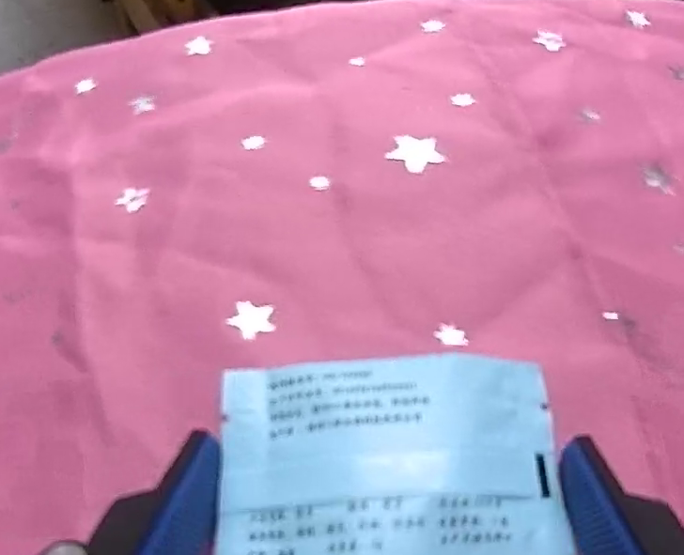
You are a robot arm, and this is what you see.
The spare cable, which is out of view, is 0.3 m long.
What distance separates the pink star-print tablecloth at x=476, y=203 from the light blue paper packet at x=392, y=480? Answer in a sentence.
The 3D distance between the pink star-print tablecloth at x=476, y=203 and the light blue paper packet at x=392, y=480 comes to 8.3 cm.

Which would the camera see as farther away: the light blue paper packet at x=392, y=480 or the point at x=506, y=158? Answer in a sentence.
Ranking the light blue paper packet at x=392, y=480 and the point at x=506, y=158 by depth, the farther comes out as the point at x=506, y=158.

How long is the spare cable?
0.3 m

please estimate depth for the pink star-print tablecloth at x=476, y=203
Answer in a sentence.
The distance from the camera to the pink star-print tablecloth at x=476, y=203 is 15.8 cm.

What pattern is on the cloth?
It has scattered white and silvery stars and small dots.

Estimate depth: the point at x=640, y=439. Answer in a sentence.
The depth at the point at x=640, y=439 is 11.8 cm.

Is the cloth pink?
Yes, the cloth is pink.

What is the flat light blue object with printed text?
A small sealed packet.

